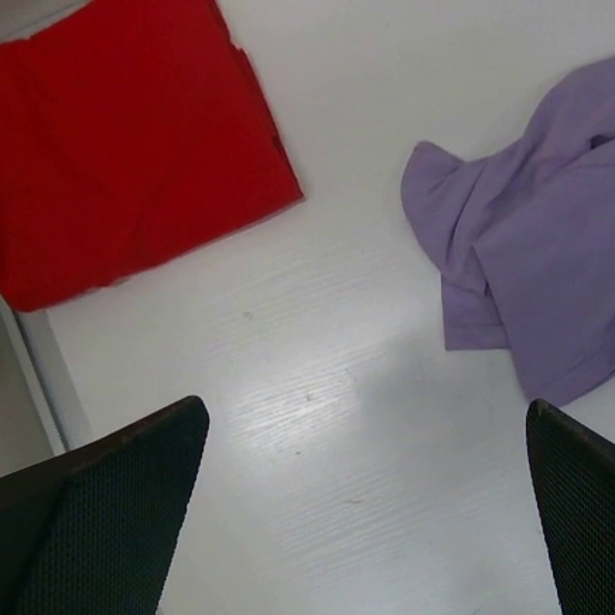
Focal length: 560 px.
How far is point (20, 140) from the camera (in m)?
0.414
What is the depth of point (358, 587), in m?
0.434
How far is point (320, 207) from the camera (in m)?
0.444
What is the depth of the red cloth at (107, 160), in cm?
42.5
